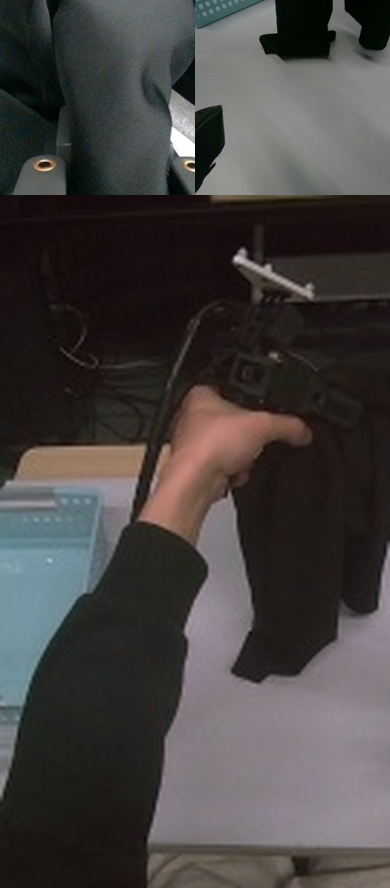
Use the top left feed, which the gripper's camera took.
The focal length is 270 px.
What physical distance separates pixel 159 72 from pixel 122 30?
0.02m

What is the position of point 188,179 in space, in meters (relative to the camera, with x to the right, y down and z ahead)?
(0.024, 0.022, 0.071)

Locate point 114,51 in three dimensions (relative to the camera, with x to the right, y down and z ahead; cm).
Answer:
(0.5, -1.3, 7.8)

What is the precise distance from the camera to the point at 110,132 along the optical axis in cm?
7.5

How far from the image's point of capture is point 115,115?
0.248ft

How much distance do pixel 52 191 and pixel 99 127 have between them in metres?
0.02

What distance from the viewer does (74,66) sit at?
82mm

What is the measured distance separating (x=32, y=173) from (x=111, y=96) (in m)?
0.03

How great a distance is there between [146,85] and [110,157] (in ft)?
0.08

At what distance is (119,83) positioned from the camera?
7.7 centimetres

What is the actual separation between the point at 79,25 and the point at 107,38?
1.0 cm

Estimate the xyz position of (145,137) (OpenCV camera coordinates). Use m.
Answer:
(0.013, 0.011, 0.075)

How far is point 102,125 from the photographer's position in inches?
2.99

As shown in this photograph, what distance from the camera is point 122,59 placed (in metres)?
0.08

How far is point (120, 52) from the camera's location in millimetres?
78

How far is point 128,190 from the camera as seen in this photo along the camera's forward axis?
0.07 metres

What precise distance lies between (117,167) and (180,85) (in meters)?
1.45

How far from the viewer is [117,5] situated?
8.3 cm
